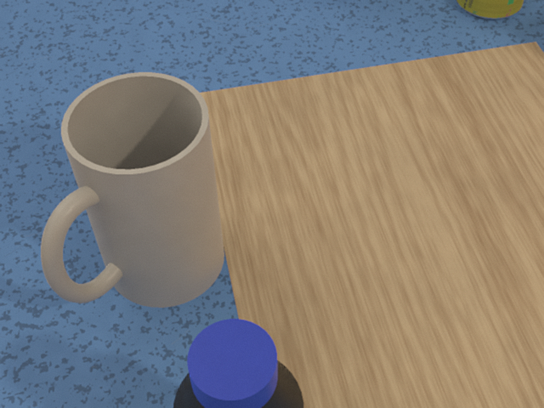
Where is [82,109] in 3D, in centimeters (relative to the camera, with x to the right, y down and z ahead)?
(-9.3, -4.7, 35.3)

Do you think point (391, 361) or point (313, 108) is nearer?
point (391, 361)

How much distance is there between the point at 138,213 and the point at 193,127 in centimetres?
6.0

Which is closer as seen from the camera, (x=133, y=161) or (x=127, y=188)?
(x=127, y=188)

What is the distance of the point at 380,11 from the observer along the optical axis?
1.893 ft

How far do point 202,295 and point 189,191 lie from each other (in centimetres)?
8.7

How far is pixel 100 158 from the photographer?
0.383 m

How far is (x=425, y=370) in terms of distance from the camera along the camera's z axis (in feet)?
1.232

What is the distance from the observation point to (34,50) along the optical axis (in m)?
0.552

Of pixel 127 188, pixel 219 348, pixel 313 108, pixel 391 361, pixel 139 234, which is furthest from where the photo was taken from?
pixel 313 108

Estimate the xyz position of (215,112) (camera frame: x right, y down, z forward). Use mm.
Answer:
(-40, -64, 503)

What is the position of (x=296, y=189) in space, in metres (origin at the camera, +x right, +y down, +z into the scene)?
(0.015, -0.009, 0.456)

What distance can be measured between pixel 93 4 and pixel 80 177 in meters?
0.302

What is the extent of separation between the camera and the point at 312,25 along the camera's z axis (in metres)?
0.566

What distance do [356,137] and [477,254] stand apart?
0.117 m

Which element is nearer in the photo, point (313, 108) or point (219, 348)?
point (219, 348)

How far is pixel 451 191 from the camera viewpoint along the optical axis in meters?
0.454

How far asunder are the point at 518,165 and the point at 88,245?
10.94 inches

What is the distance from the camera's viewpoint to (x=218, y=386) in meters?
0.232

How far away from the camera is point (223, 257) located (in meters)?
0.419

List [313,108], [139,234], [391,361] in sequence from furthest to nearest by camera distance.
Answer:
[313,108]
[391,361]
[139,234]

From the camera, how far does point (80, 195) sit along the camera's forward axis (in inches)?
12.97

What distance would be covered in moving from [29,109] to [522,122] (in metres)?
0.345
